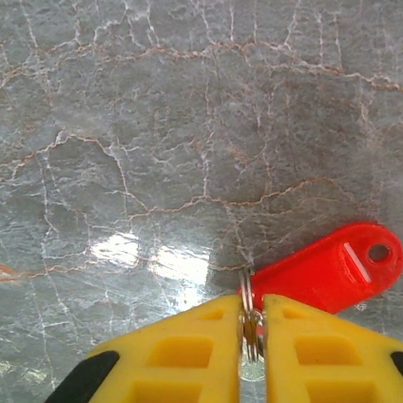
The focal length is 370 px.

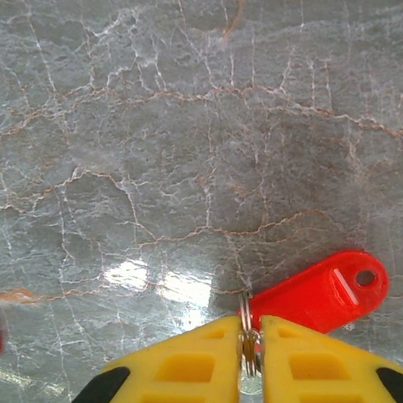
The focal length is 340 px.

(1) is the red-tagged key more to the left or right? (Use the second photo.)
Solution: right
